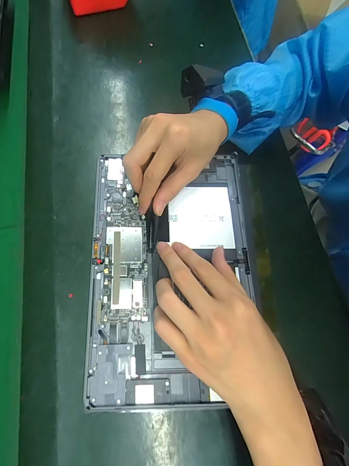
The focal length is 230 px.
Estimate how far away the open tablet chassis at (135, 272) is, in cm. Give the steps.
Endpoints: (217, 156), (202, 405)
Actual size: about 26.2 cm
Apparent size = sqrt((217 - 202)^2 + (405 - 156)^2) = 249 px
Depth = focal length * actual size / apparent size = 230 * 26.2 / 249 = 24.2 cm
